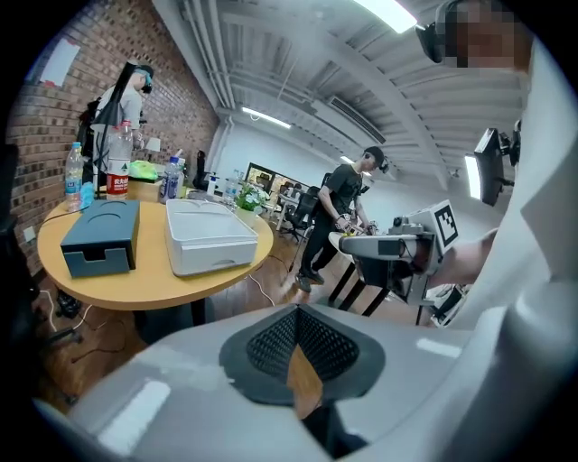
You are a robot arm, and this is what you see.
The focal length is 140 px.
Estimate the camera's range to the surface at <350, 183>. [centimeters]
106.4

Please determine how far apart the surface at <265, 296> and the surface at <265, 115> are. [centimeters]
345.9

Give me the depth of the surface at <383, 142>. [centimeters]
222.1

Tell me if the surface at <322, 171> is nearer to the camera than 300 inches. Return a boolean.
true

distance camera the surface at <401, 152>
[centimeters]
252.0

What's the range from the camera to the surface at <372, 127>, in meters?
2.055

